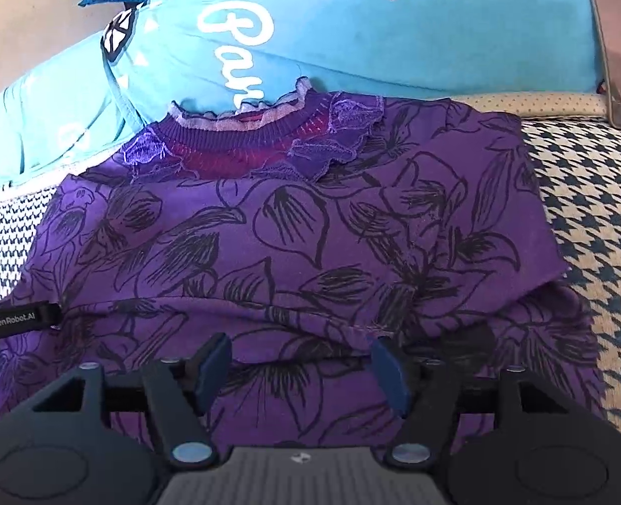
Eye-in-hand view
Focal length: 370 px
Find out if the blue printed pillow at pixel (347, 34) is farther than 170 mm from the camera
Yes.
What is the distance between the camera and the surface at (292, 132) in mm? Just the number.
342
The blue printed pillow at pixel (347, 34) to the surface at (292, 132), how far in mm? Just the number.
119
